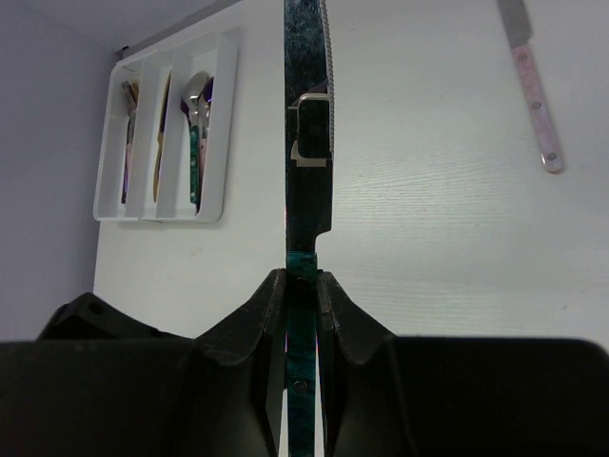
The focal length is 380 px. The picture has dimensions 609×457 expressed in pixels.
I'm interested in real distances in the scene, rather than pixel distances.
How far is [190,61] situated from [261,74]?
0.153 m

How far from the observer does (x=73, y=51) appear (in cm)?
70.2

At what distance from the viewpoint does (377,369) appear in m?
0.039

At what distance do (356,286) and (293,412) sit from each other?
254mm

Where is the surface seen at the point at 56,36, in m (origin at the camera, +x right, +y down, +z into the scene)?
(-0.449, -0.349, 0.679)

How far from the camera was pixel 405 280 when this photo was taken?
0.357 m

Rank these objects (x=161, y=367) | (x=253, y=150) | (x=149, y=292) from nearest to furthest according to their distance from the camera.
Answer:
(x=161, y=367) → (x=253, y=150) → (x=149, y=292)

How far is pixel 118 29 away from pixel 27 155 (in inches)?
11.11

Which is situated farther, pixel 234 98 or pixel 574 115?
pixel 234 98

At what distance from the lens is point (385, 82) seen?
395mm

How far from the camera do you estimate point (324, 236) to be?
16.30 inches

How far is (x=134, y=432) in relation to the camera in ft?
0.095

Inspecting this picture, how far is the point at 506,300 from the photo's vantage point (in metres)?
0.307

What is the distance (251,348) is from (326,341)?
19mm

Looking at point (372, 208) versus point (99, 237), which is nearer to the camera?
point (372, 208)

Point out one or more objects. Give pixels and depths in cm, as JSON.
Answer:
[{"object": "teal-handled steel knife", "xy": [305, 114], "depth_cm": 12.7}]

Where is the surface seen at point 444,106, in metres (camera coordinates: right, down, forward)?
(0.137, -0.115, 0.356)

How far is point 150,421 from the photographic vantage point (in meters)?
0.030
